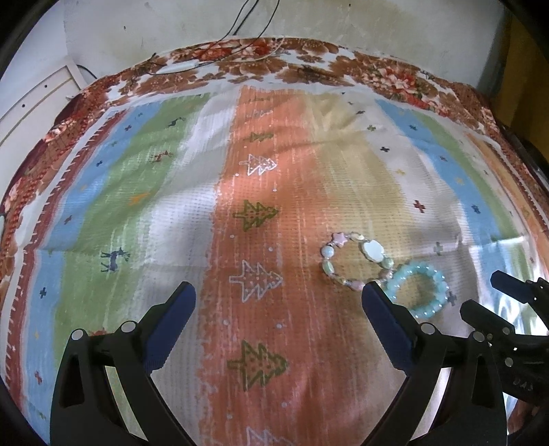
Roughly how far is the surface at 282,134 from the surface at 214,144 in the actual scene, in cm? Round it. Close to 10cm.
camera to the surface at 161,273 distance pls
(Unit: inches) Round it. 6in.
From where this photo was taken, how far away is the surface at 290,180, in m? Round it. 0.23m from the camera.
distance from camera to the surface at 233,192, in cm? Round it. 21cm.
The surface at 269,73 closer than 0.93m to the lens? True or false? true
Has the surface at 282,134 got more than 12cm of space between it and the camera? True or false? true
